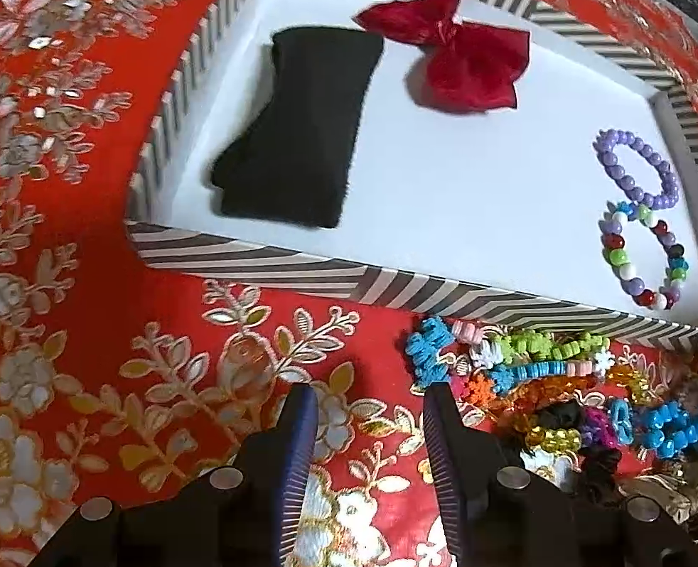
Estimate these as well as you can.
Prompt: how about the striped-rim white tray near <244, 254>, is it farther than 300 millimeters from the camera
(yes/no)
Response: no

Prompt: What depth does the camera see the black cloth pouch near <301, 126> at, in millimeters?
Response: approximately 157 millimeters

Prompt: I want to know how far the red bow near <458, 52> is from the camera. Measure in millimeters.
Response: approximately 212 millimeters

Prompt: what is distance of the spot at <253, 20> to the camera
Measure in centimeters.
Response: approximately 21.4 centimeters

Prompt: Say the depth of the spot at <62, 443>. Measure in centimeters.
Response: approximately 12.5 centimeters

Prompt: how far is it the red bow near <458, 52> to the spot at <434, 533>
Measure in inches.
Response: approximately 9.2 inches

